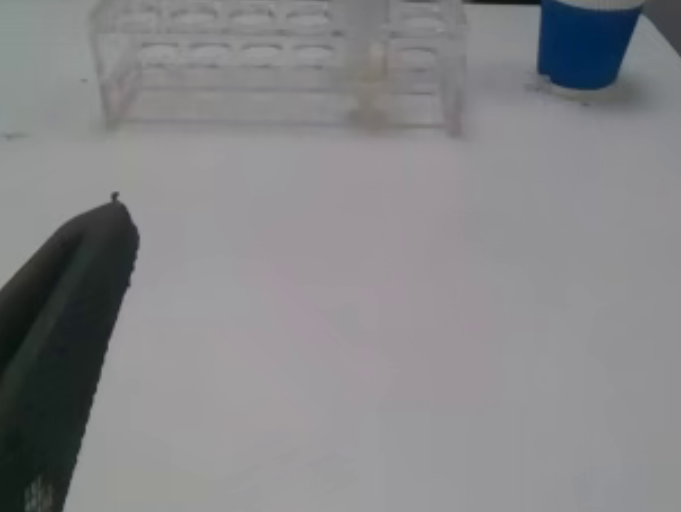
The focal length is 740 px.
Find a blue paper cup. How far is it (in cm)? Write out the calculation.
Location: (591, 3)
Opposite edges: (543, 16), (637, 21)
Span in the image = sqrt((637 - 543)**2 + (21 - 16)**2) = 94 px
Actual span ~ 6.4 cm
Distance from the camera = focal length * actual span / span in the image = 740 * 6.4 / 94 = 50.4 cm
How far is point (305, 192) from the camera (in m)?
0.43
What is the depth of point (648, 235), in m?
0.41
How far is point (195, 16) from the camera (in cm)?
50.6
